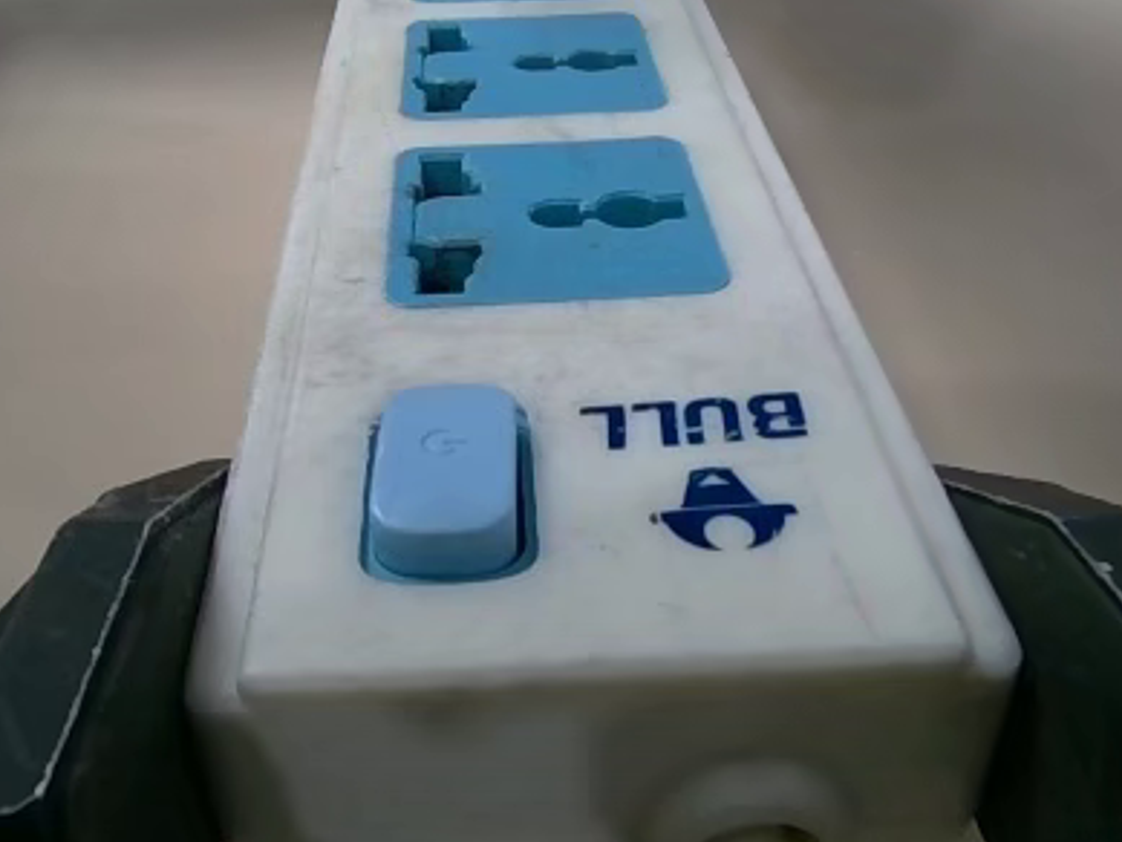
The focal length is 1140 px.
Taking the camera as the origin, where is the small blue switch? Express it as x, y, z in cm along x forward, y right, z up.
(8.0, -0.2, -0.4)
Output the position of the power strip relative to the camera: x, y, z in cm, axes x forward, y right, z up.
(7.4, 0.7, -1.3)
